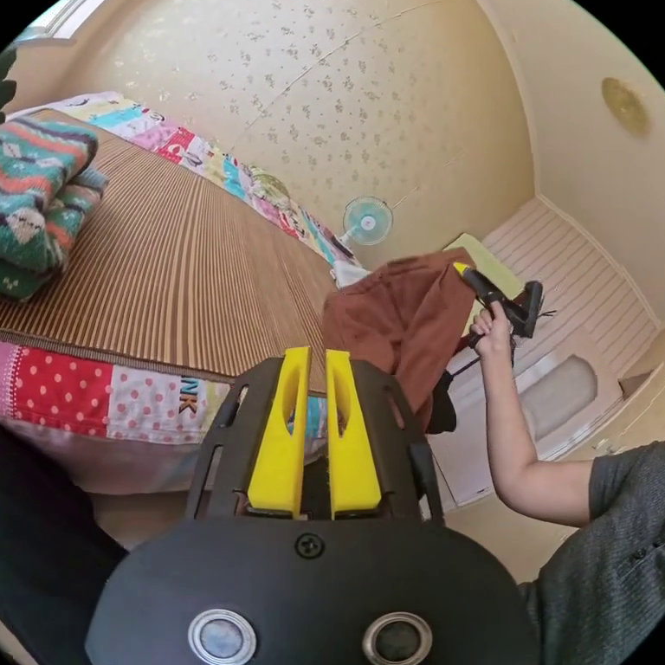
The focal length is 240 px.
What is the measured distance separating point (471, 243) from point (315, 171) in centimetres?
208.0

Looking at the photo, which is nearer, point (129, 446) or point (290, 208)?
point (129, 446)

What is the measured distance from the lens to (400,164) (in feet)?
6.271

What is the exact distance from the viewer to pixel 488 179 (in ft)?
7.295

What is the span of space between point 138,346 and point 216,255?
370 millimetres

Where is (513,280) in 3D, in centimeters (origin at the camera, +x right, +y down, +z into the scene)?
(202.8, -62.9, 230.4)

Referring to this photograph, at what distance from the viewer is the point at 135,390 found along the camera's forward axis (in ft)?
0.792

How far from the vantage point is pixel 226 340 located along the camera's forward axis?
1.367 ft

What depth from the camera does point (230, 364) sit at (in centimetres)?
38.9

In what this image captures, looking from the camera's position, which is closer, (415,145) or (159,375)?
(159,375)

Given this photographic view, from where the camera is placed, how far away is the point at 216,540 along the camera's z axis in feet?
0.130

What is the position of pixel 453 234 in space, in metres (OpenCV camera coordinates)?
(1.512, -1.252, 2.750)

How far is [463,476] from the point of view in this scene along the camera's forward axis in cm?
233.6

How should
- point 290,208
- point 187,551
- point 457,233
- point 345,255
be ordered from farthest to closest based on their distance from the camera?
point 457,233 > point 345,255 > point 290,208 > point 187,551

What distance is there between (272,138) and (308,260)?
3.892 feet

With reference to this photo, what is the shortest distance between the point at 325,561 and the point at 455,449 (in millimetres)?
3186

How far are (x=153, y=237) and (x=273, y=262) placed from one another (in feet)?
1.431

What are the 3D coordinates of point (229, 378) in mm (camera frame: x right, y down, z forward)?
(-166, 73, 368)

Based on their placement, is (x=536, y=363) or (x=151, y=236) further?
(x=536, y=363)

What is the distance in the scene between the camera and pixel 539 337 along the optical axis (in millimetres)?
2189

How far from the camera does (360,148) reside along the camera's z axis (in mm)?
1718

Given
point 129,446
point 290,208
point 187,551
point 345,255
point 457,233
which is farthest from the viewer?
point 457,233

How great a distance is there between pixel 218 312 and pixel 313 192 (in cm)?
186.1
